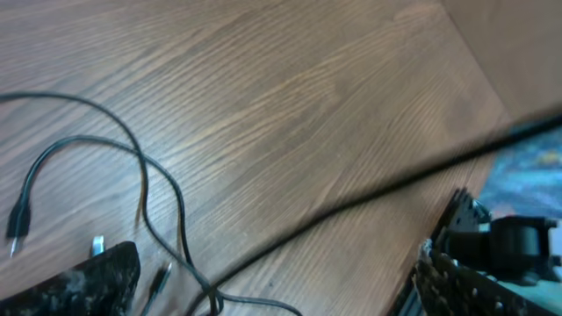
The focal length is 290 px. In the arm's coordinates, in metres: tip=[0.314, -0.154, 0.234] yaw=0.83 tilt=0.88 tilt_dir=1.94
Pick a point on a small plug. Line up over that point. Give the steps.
Small plug: pixel (20, 215)
Where the gripper would land: (171, 251)
Offset right in the image ≈ -0.130 m
Offset up in the image ≈ 0.029 m
Image right, in the arm's axes = (cos(yaw), sin(yaw)) = (cos(0.83), sin(0.83)) = (0.675, 0.738)
Image up, in the arm's axes = (-sin(yaw), cos(yaw)) = (-0.738, 0.675)
Move = offset right × image right + offset up × image up = -0.130 × (0.675, 0.738) + 0.029 × (-0.738, 0.675) = (-0.109, -0.076) m
Target = tip + move = (0.314, -0.154) + (-0.109, -0.076) = (0.205, -0.230) m
Length of the move = √((-0.109)² + (-0.076)²) = 0.133 m
Lined up before the move (within 0.02 m)? 0.133 ≥ 0.02, so no
